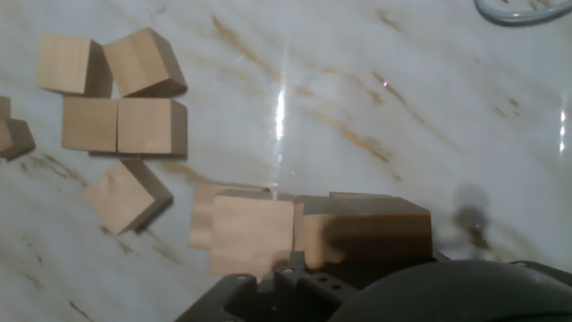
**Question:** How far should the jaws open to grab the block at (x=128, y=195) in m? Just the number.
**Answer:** 0.061

